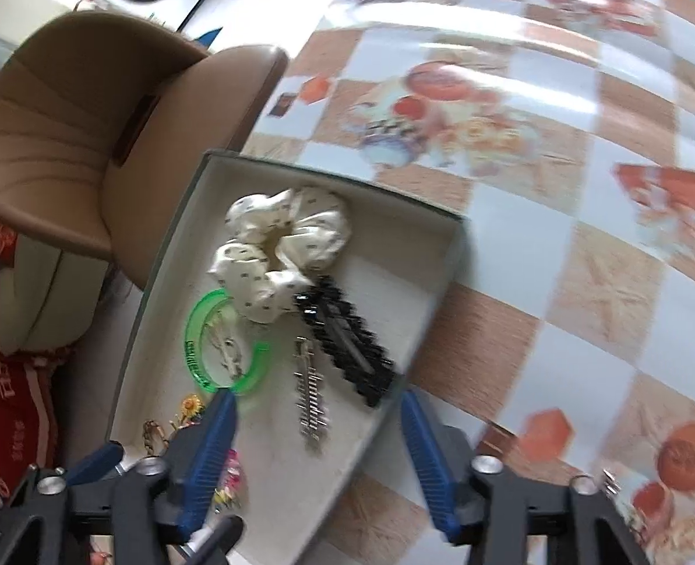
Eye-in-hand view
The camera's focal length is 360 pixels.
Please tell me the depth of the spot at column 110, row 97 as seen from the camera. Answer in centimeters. 60.2 centimeters
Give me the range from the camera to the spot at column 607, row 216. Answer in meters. 0.168 meters
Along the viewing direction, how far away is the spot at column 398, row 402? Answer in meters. 0.200 meters
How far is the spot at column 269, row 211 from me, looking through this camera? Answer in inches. 8.6 inches
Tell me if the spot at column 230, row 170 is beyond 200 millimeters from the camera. Yes
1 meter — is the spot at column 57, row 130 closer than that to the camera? Yes
